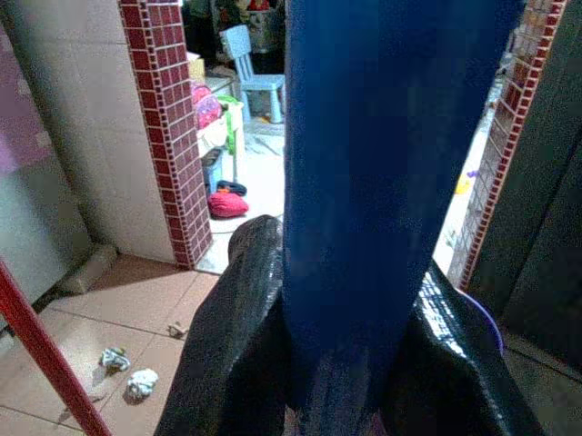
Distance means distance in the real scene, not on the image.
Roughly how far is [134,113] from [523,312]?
1.184m

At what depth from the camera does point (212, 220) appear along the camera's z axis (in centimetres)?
147.4

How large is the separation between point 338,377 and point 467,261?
1.051 meters

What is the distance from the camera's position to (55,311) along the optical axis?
110.2 cm

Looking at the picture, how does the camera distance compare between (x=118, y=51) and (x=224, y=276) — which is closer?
(x=224, y=276)

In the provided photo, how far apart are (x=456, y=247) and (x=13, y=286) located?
1.090 metres

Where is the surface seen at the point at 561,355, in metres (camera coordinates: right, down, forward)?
(0.684, 0.360, 0.926)

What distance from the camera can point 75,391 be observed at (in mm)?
396

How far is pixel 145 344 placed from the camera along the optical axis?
1.003 meters

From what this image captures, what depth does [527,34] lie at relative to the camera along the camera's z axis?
0.809 m

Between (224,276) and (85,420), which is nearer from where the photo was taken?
(224,276)

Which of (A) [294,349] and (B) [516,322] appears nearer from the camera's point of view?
(A) [294,349]

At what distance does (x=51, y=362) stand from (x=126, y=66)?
0.812 metres

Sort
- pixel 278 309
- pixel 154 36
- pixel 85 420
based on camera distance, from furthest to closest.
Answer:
pixel 154 36, pixel 85 420, pixel 278 309

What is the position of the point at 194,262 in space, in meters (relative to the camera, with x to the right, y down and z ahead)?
(-0.329, 0.168, 1.251)

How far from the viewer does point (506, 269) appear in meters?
0.966

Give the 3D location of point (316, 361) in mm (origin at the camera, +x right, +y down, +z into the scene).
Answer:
(4, 25, 61)

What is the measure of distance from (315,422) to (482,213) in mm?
995

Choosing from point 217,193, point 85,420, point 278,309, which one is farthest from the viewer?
point 217,193

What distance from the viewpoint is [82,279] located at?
114.7 cm

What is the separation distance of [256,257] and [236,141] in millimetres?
1545

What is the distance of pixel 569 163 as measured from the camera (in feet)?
2.602

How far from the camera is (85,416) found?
0.415 metres
